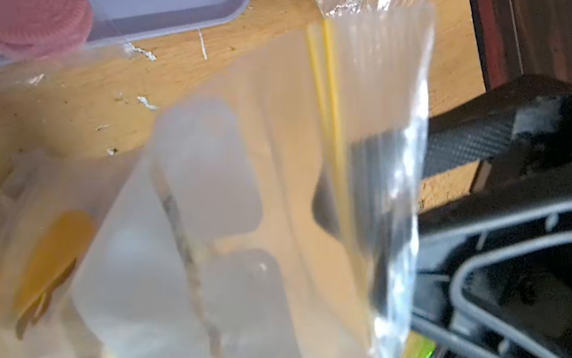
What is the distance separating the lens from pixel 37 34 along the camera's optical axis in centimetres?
19.9

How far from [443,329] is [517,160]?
0.162 feet

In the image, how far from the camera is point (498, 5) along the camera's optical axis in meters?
0.560

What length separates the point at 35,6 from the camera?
0.200 meters

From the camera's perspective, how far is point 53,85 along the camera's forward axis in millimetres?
224

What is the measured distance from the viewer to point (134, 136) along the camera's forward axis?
0.250 m

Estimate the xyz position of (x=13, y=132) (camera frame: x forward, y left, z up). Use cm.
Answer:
(21.4, 10.5, 1.9)

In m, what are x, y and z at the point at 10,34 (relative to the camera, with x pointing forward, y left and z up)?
(0.194, 0.098, 0.051)

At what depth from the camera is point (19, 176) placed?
0.213 m

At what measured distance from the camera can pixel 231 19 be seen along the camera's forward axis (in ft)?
0.884

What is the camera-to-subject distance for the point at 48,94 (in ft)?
0.731

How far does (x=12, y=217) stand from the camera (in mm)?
201

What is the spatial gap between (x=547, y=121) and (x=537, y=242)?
0.128 feet

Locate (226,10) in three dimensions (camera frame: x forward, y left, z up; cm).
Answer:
(27.5, 3.1, 9.0)
